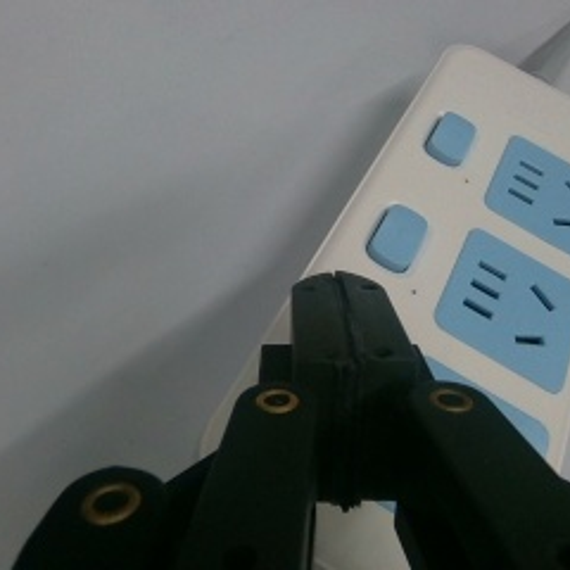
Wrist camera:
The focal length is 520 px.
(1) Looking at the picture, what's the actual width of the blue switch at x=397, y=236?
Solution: 1.1 cm
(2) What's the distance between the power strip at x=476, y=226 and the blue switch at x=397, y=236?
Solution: 2.4 cm
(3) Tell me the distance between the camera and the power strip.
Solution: 13.7 cm
